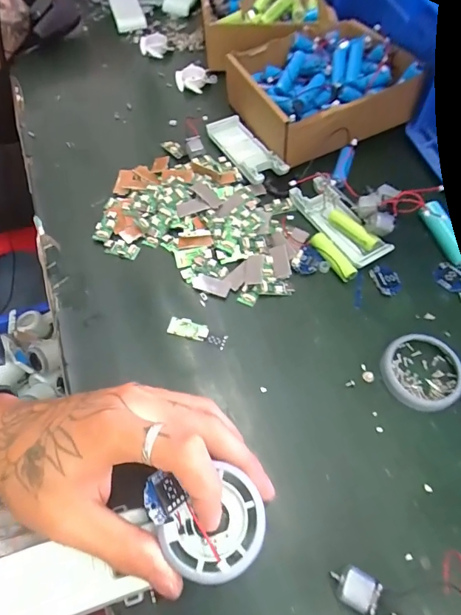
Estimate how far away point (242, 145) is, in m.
0.420
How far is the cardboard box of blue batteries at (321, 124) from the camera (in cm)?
43.4
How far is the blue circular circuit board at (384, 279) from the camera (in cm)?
35.4
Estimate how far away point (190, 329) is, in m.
0.330
